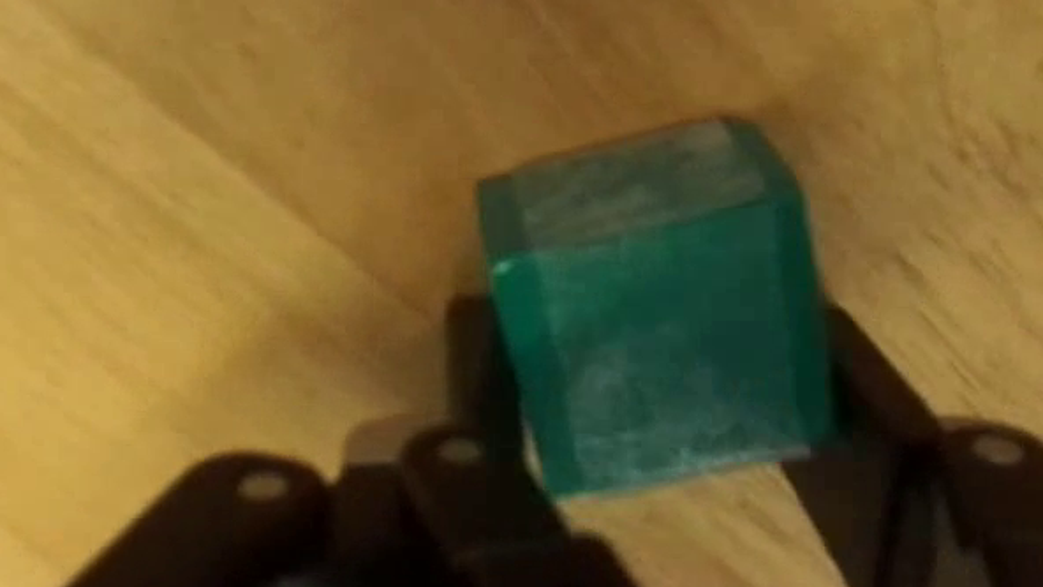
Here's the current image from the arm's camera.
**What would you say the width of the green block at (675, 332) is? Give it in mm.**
35 mm.

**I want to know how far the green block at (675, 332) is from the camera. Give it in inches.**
5.5 in.

